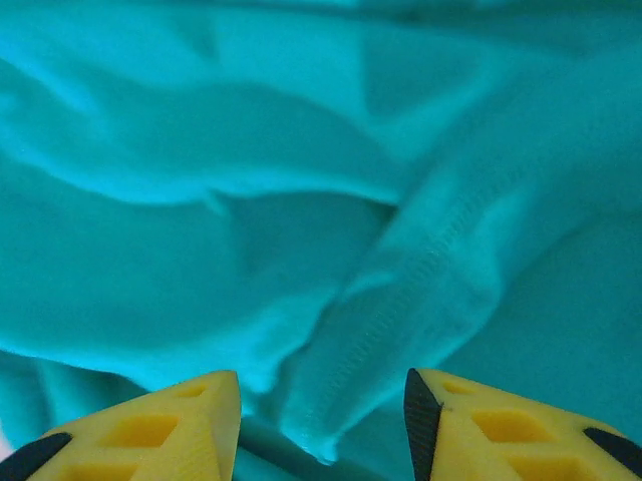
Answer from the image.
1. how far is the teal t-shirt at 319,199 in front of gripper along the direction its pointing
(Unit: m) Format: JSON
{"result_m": 0.053}
